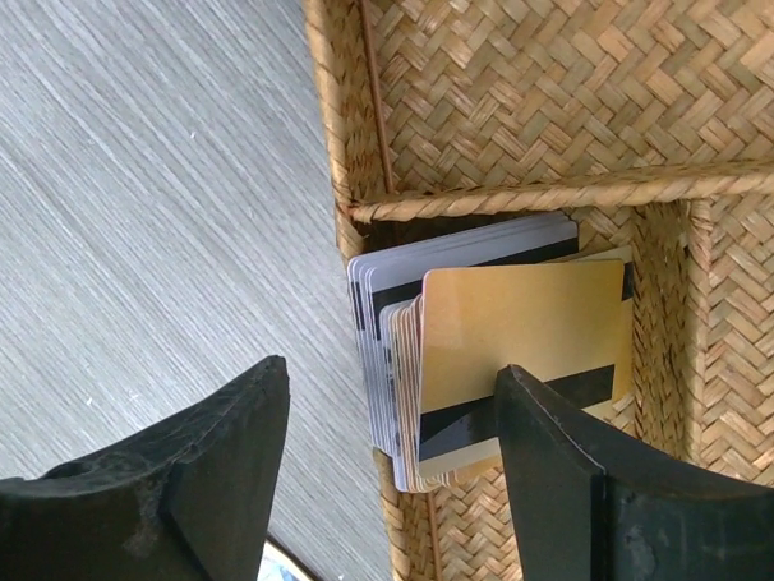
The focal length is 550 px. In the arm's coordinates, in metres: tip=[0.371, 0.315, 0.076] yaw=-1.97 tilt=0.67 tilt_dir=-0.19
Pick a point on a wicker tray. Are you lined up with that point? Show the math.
Wicker tray: at (719, 127)
Where the gripper would land if it went straight down: (389, 370)
Gap right in the image ~ 0.095 m
Gap up in the image ~ 0.068 m
Image right, in the arm's axes = (cos(yaw), sin(yaw)) = (cos(-1.97), sin(-1.97)) = (-0.389, -0.921)
Image up, in the arm's axes = (-sin(yaw), cos(yaw)) = (0.921, -0.389)
Move = gap right * image right + gap up * image up = 0.095 * (-0.389, -0.921) + 0.068 * (0.921, -0.389) = (0.026, -0.114) m
Goal = tip + move = (0.371, 0.315) + (0.026, -0.114) = (0.397, 0.201) m
Distance to move = sqrt(0.026**2 + (-0.114)**2) = 0.117 m
Lined up (within 0.02 m)? 0.117 >= 0.02, so no
